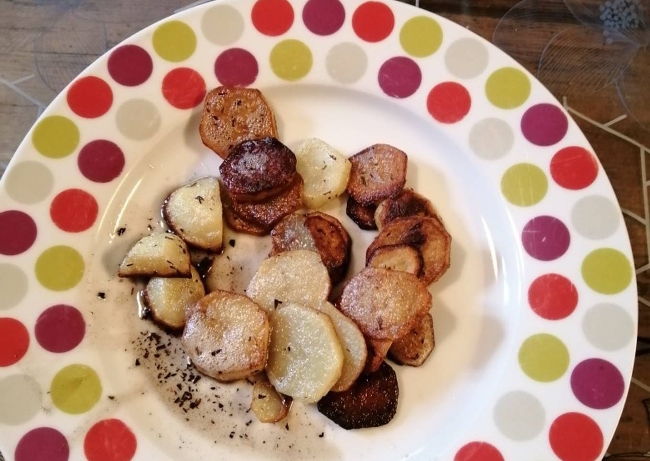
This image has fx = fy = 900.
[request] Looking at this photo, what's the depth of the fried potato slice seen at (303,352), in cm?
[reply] 38.8 cm
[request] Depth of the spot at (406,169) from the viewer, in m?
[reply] 0.421 m
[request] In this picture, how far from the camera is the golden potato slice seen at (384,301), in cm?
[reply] 39.1 cm
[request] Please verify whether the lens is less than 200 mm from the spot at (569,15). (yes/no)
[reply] no
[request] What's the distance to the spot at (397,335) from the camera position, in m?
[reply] 0.389 m
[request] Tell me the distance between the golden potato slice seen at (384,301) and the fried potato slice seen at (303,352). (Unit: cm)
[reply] 4.2 cm
